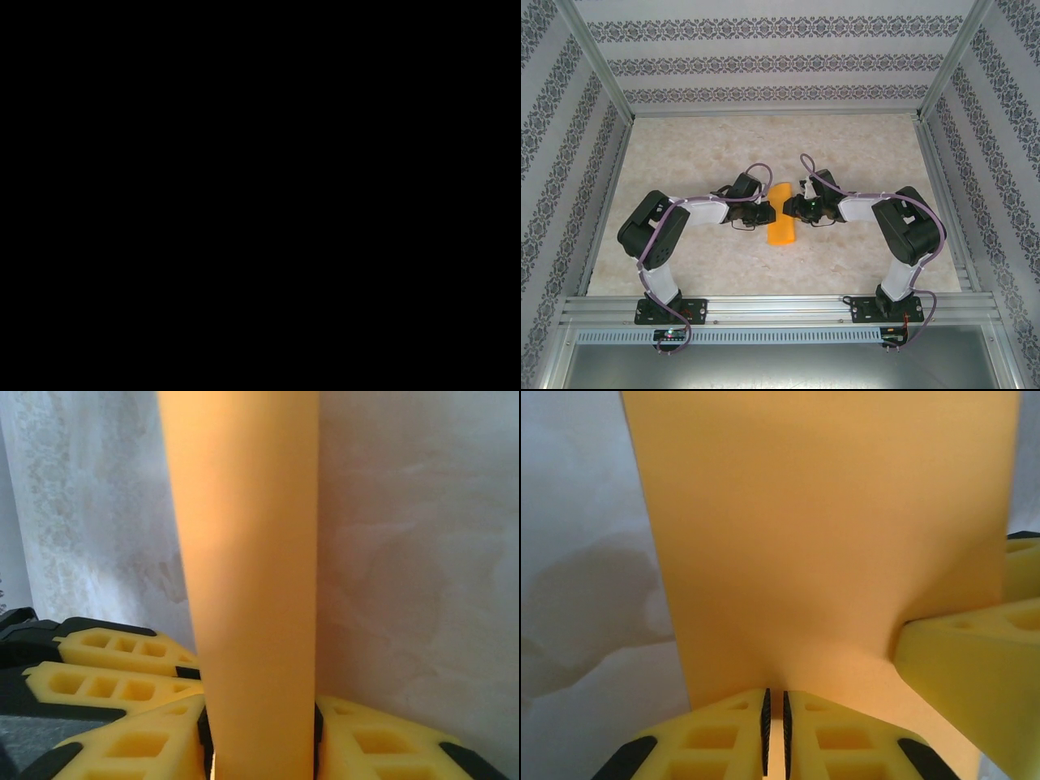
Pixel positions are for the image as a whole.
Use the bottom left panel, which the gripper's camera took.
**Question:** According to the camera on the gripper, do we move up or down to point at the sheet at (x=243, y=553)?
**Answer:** up

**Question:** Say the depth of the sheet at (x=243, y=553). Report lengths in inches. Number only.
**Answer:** 2.3

